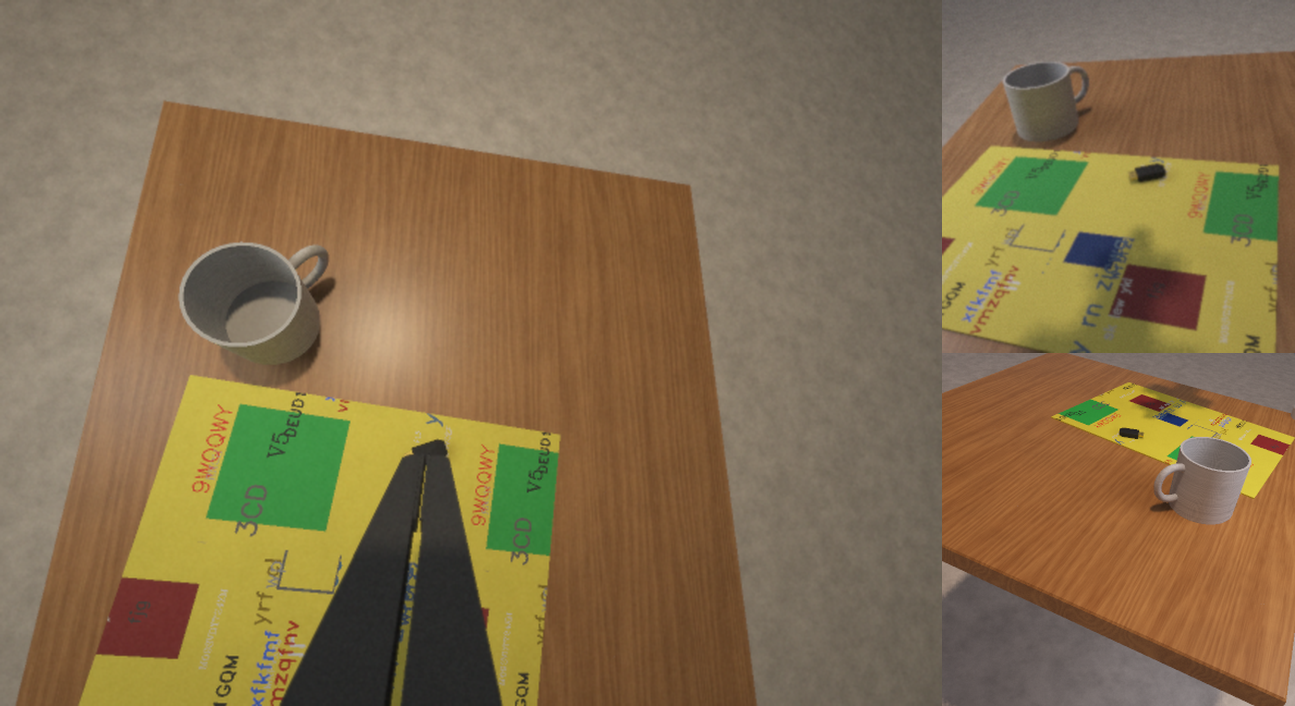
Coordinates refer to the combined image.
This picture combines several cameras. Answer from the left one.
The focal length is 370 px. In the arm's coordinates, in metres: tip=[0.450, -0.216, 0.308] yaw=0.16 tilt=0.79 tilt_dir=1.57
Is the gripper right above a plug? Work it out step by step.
Plug: pixel (430, 447)
Going straight down, the gripper lands at: (408, 442)
Offset right in the picture ≈ 0.023 m
Offset up in the picture ≈ -0.004 m
Picture right, in the arm's axes = (cos(yaw), sin(yaw)) = (cos(0.16), sin(0.16)) = (0.987, 0.159)
Picture up, in the arm's axes = (-sin(yaw), cos(yaw)) = (-0.159, 0.987)
Move = offset right * picture right + offset up * picture up = 0.023 * (0.987, 0.159) + (-0.004) * (-0.159, 0.987) = (0.023, 0.000) m
Target = tip + move = (0.450, -0.216) + (0.023, 0.000) = (0.473, -0.216) m
Distance to move = sqrt(0.023^2 + 0.000^2) = 0.023 m
Lined up (within 0.02 m)? 0.023 >= 0.02, so no
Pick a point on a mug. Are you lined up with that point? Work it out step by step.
Mug: pixel (253, 301)
Going straight down, the gripper lands at: (408, 442)
Offset right in the picture ≈ -0.163 m
Offset up in the picture ≈ 0.137 m
Picture right, in the arm's axes = (cos(yaw), sin(yaw)) = (cos(0.16), sin(0.16)) = (0.987, 0.159)
Picture up, in the arm's axes = (-sin(yaw), cos(yaw)) = (-0.159, 0.987)
Move = offset right * picture right + offset up * picture up = -0.163 * (0.987, 0.159) + 0.137 * (-0.159, 0.987) = (-0.183, 0.109) m
Target = tip + move = (0.450, -0.216) + (-0.183, 0.109) = (0.267, -0.107) m
Distance to move = sqrt((-0.183)^2 + 0.109^2) = 0.213 m
Lined up (within 0.02 m)? 0.213 >= 0.02, so no
